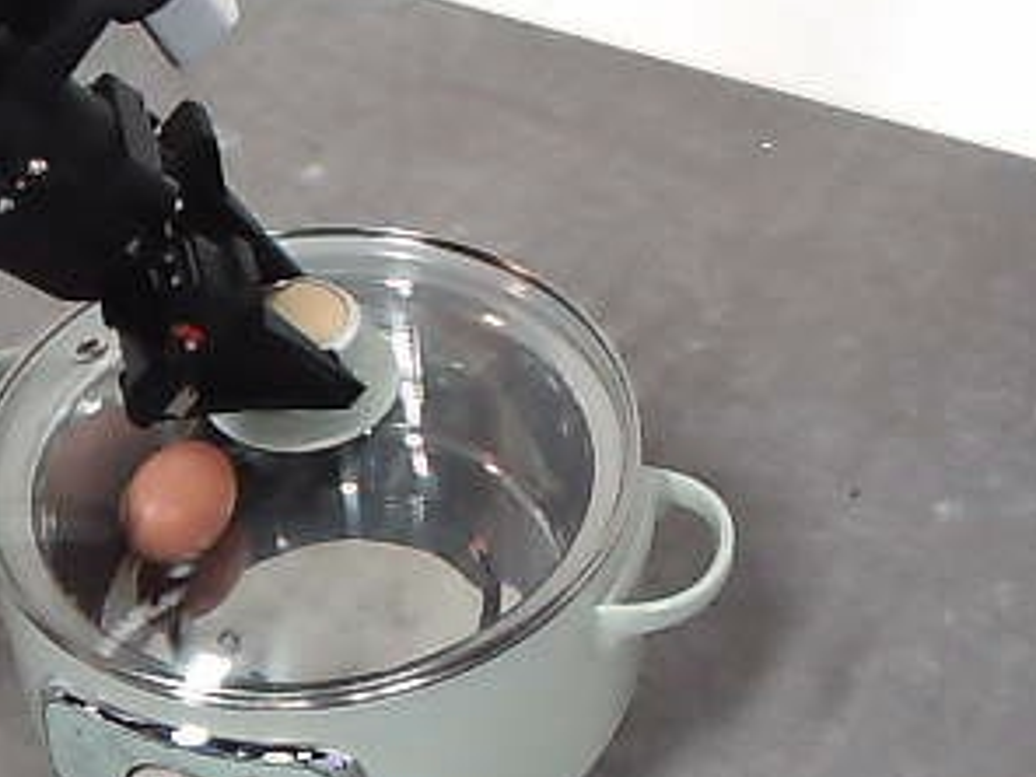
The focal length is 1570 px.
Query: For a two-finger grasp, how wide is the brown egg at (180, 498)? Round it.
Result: 0.04 m
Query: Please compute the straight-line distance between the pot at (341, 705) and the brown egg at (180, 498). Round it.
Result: 0.16 m
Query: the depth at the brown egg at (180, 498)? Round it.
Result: 0.62 m
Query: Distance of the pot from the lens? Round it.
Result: 0.49 m
